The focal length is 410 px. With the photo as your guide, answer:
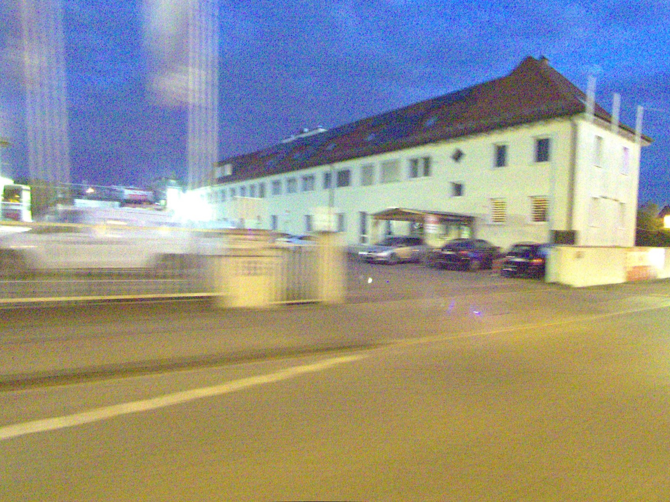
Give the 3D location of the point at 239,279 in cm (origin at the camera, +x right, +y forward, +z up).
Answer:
(-182, 780, -52)

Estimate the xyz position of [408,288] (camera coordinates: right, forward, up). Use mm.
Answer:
(2105, 11970, -1037)

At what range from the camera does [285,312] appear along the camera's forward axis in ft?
26.5

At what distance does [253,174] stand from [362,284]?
36.0 metres

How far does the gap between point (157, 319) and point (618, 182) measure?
25.6 m

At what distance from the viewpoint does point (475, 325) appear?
26.8 feet

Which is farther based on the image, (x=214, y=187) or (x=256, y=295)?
(x=214, y=187)

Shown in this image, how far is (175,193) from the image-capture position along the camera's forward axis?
6090 centimetres

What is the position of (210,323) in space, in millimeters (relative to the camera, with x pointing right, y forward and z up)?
(-2101, 6831, -1166)

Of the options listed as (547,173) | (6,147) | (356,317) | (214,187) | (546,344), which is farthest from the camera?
(214,187)

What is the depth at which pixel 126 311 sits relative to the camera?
681 centimetres

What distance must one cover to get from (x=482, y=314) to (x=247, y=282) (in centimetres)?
527

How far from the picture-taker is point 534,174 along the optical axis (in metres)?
21.7

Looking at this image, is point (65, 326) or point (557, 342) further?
point (557, 342)

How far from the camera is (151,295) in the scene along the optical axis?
8210mm

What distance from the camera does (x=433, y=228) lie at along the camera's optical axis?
2174 cm

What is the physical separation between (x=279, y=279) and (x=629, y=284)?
51.7ft

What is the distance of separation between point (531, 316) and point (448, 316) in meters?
2.24

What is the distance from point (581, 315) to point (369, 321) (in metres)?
5.76

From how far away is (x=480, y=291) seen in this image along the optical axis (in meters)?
12.2

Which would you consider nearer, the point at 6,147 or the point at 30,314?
the point at 30,314

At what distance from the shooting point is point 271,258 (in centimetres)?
813

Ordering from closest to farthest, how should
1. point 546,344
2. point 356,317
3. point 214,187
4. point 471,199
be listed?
1. point 546,344
2. point 356,317
3. point 471,199
4. point 214,187
